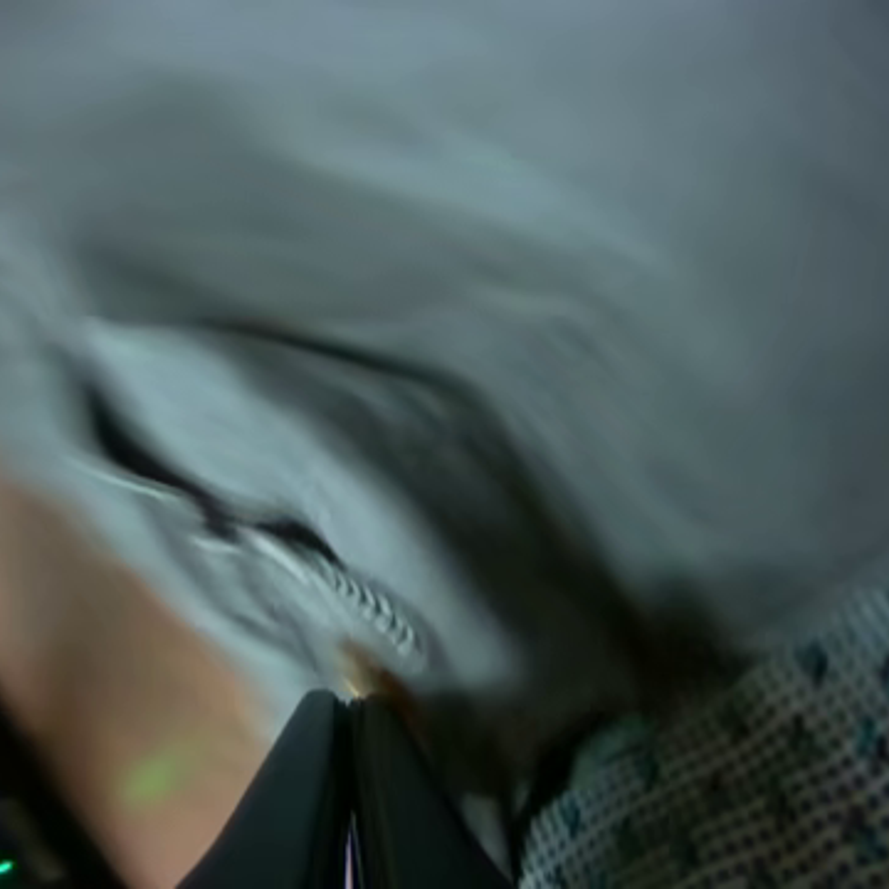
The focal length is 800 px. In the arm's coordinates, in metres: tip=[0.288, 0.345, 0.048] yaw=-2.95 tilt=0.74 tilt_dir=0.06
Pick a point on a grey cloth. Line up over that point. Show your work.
Grey cloth: pixel (608, 297)
Going straight down, the gripper lands at: (609, 540)
Error right in the image ≈ -0.007 m
Error up in the image ≈ 0.042 m
Image right, in the arm's axes = (cos(yaw), sin(yaw)) = (cos(-2.95), sin(-2.95)) = (-0.982, -0.190)
Image up, in the arm's axes = (-sin(yaw), cos(yaw)) = (0.190, -0.982)
Move = error right * image right + error up * image up = -0.007 * (-0.982, -0.190) + 0.042 * (0.190, -0.982) = (0.015, -0.040) m
New position = tip + move = (0.288, 0.345) + (0.015, -0.040) = (0.303, 0.305) m
Distance to move = sqrt(0.015^2 + (-0.040)^2) = 0.043 m
Lined up already (within 0.02 m)? 0.043 >= 0.02, so no
